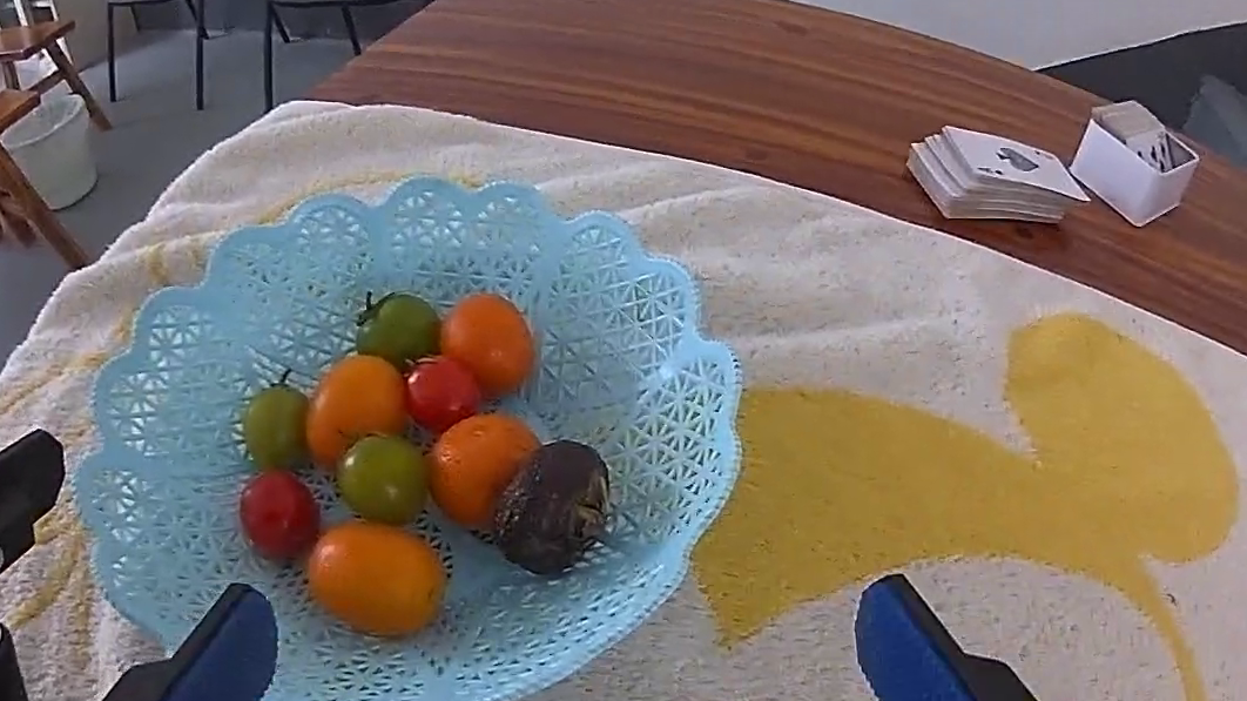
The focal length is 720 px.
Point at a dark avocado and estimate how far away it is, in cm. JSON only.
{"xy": [554, 505], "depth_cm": 20.2}
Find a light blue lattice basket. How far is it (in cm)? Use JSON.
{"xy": [187, 358], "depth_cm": 24.8}
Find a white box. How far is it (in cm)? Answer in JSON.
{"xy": [1138, 176], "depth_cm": 37.2}
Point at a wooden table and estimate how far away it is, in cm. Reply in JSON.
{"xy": [692, 76], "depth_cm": 48.3}
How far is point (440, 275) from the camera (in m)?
0.29
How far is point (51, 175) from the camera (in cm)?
161.0
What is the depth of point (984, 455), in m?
0.26
